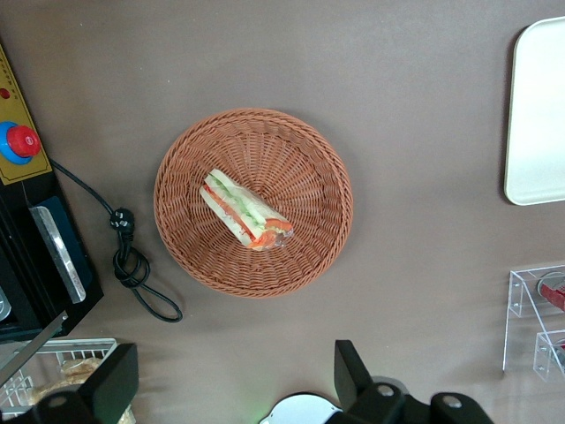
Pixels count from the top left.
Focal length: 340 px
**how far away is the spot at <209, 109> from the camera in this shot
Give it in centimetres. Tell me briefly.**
The spot at <209, 109> lies at roughly 51.0 centimetres from the camera.

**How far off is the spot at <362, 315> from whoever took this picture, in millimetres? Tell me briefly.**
From the lens, the spot at <362, 315> is about 626 millimetres away.

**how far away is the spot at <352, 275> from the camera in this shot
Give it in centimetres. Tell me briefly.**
The range from the camera to the spot at <352, 275> is 59.9 centimetres.

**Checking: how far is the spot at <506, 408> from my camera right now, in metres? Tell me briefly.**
The depth of the spot at <506, 408> is 0.692 metres.

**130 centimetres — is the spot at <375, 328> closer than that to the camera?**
Yes

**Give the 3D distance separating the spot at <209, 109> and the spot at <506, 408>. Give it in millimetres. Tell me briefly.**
As the crow flies, the spot at <209, 109> to the spot at <506, 408> is 806 millimetres.

